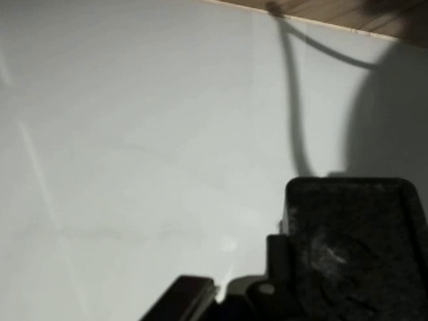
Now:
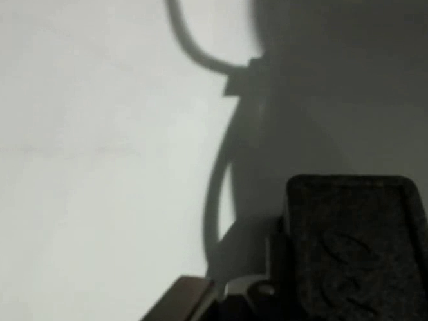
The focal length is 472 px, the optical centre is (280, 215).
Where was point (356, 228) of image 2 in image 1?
moved
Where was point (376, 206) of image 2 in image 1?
moved
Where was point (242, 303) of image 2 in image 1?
on the gripper
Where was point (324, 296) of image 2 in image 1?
moved
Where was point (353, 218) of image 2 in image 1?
moved
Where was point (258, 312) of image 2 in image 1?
on the gripper
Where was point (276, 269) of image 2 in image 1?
on the gripper
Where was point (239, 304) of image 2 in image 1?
on the gripper
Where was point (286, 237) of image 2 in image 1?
on the gripper
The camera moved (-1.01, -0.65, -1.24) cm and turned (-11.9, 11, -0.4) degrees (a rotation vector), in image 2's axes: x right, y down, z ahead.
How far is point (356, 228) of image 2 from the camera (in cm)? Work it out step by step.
In image 1: it moved, so can't triangulate
Depth ≈ 15.5 cm
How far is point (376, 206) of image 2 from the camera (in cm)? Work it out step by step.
In image 1: it moved, so can't triangulate
Depth ≈ 16.2 cm
